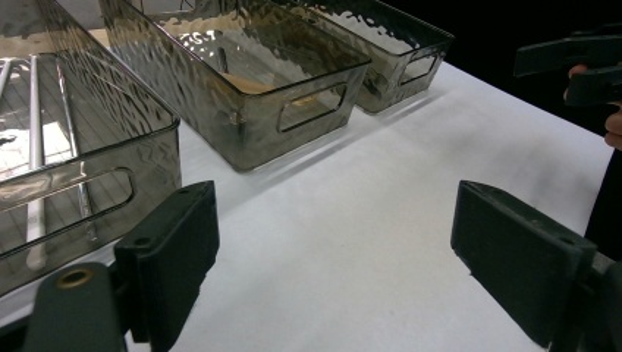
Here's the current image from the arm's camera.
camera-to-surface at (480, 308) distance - 23 cm.
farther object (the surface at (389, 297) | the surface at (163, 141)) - The surface at (389, 297).
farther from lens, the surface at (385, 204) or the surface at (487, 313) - The surface at (385, 204).
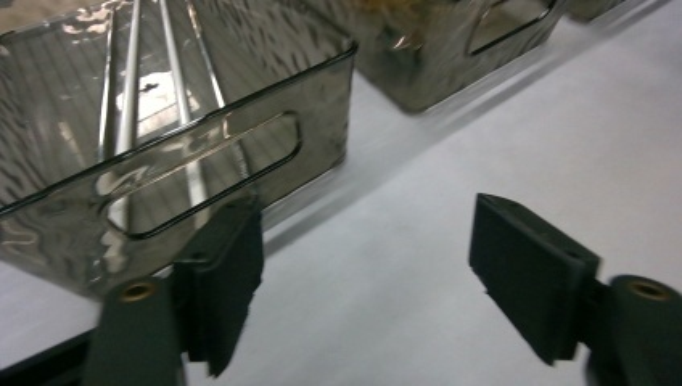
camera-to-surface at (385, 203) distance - 19 cm.
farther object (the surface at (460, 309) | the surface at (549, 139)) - The surface at (549, 139).
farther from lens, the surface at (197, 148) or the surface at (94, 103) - The surface at (94, 103).
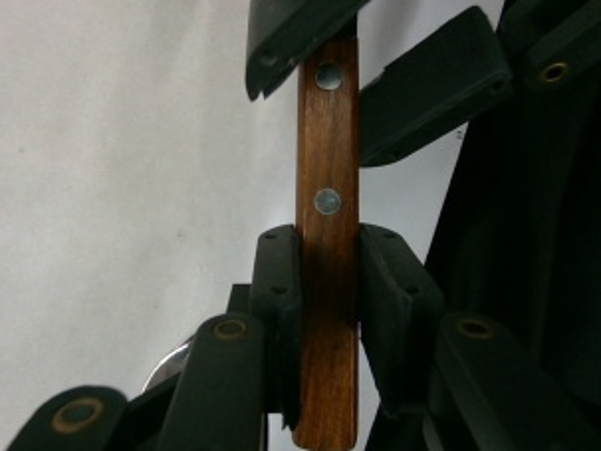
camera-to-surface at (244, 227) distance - 15 cm.
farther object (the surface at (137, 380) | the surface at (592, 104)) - The surface at (592, 104).
